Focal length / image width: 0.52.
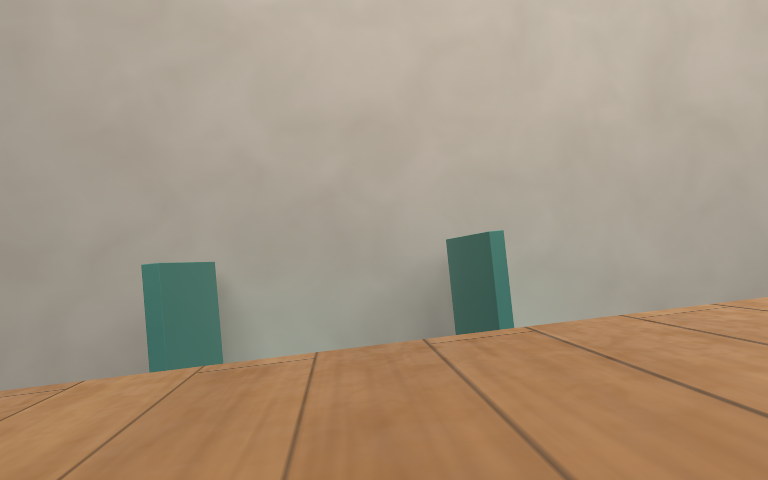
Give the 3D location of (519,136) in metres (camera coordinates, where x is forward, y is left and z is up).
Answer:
(1.632, -0.535, 0.409)

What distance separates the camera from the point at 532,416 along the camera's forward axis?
27.4 cm

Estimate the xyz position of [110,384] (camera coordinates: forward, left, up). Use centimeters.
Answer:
(47.1, 31.2, -16.5)

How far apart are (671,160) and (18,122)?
97.27 inches

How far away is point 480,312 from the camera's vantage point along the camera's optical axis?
1190 millimetres

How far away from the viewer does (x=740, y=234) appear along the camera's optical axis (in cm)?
171.3

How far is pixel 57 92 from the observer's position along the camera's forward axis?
4.789ft

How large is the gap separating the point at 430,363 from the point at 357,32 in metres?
1.487

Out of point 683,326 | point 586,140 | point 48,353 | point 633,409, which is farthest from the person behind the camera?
point 586,140

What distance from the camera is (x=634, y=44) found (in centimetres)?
170.3

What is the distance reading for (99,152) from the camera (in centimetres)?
146.5

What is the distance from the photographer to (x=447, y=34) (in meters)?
1.620

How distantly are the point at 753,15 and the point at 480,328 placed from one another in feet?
6.132

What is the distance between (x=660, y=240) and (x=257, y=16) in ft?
5.925

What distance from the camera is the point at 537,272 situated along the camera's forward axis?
63.54 inches

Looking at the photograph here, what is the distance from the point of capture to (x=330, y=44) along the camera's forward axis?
1570 mm

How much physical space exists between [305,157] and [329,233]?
0.297 metres

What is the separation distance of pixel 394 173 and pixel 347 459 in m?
1.387

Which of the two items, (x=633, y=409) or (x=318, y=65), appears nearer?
(x=633, y=409)

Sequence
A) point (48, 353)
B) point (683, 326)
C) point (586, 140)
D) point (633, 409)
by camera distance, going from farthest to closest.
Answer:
point (586, 140), point (48, 353), point (683, 326), point (633, 409)

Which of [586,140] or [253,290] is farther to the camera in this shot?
[586,140]

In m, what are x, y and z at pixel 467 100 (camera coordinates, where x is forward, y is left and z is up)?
(1.616, -0.327, 0.546)

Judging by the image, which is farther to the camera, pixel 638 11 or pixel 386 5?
pixel 638 11
